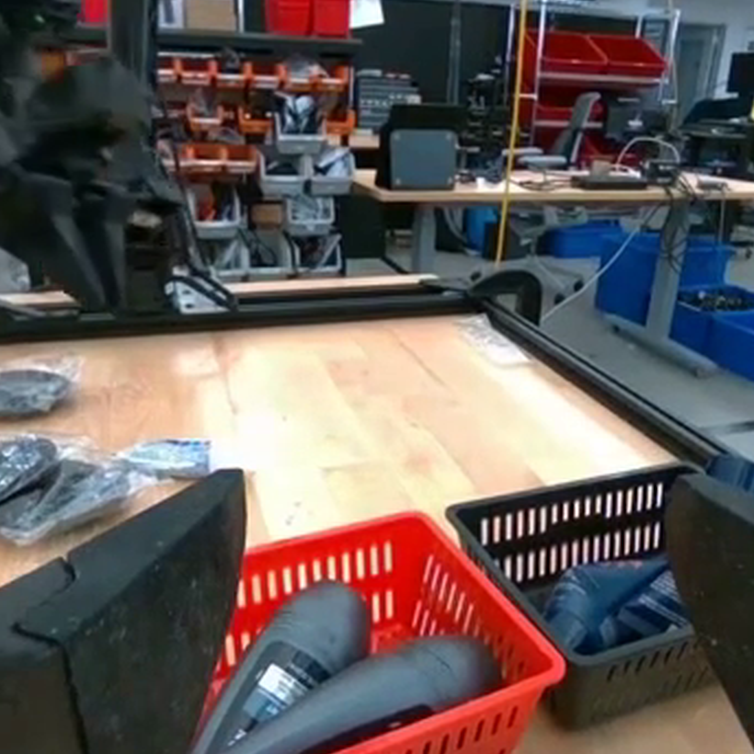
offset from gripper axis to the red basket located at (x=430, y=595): right by 1.1 centimeters / down by 14.8 centimeters
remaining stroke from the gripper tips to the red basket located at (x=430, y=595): 16.6 centimeters
